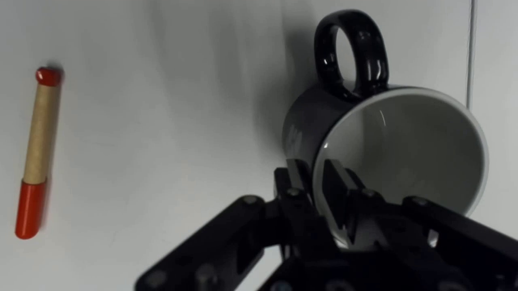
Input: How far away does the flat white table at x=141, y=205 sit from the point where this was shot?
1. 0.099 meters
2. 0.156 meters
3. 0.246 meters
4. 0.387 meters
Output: 3
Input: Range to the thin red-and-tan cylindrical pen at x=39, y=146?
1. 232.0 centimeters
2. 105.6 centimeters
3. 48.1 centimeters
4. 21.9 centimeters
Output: 4
